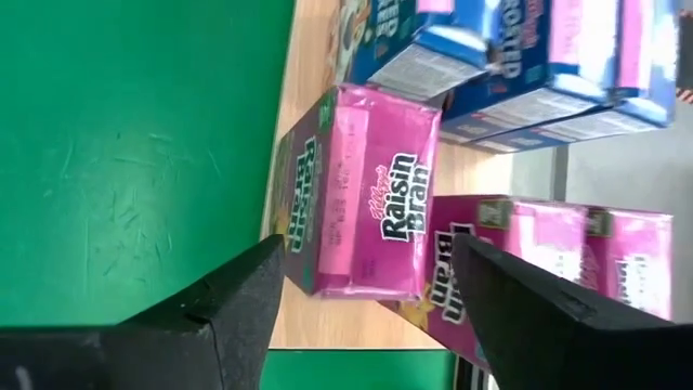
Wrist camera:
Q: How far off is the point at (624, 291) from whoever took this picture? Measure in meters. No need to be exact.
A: 0.16
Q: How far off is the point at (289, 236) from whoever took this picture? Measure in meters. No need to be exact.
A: 0.15
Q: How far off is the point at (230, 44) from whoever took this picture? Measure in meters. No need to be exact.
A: 0.26
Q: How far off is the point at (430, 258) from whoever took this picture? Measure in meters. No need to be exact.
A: 0.19
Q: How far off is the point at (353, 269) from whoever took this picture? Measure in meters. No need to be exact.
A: 0.12
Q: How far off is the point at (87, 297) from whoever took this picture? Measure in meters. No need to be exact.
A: 0.23
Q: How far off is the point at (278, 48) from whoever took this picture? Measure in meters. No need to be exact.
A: 0.27
